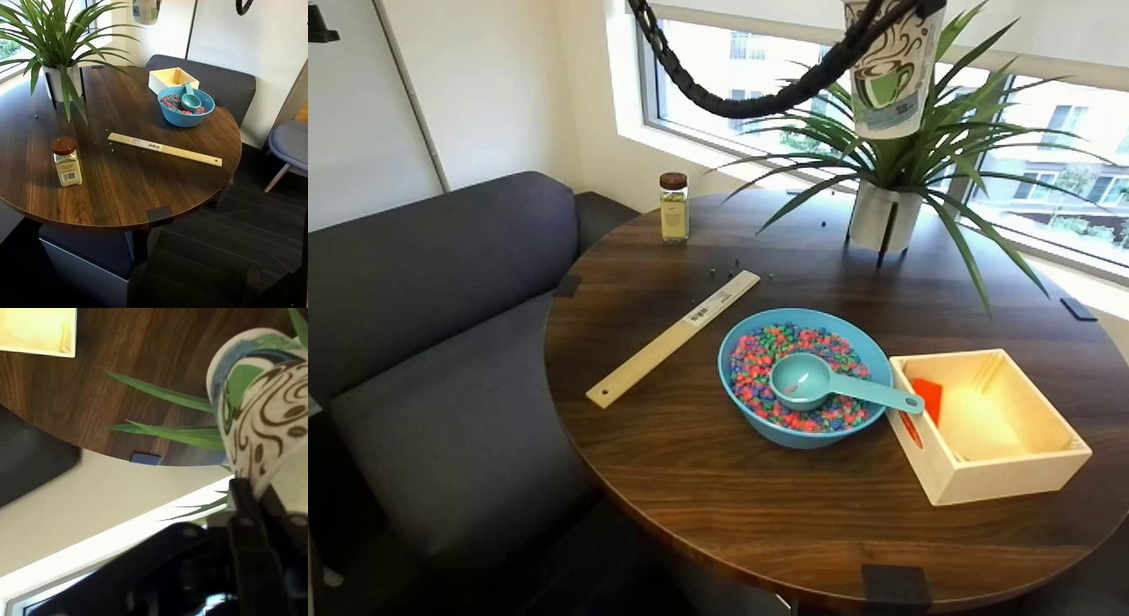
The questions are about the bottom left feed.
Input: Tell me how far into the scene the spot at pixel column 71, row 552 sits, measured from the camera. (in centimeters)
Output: 131.5
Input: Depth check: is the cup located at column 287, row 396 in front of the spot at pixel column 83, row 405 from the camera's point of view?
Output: yes
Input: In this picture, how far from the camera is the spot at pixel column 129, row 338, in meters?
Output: 0.516
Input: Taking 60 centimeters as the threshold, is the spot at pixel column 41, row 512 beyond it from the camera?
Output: yes
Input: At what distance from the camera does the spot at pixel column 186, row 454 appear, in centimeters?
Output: 70.3
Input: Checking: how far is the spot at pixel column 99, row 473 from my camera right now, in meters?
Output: 1.425
